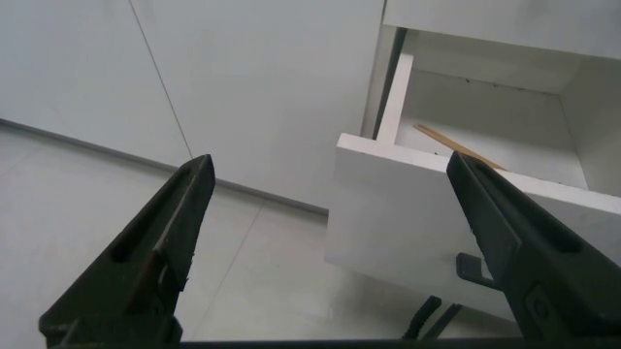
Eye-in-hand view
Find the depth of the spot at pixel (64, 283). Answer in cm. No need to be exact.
71 cm or so.

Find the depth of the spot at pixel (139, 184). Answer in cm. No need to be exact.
88 cm or so.

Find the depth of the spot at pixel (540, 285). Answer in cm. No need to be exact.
8 cm or so.

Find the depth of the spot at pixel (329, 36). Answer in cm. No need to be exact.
43 cm or so.

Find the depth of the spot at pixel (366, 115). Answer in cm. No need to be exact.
51 cm or so.

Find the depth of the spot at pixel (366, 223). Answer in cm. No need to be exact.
31 cm or so.

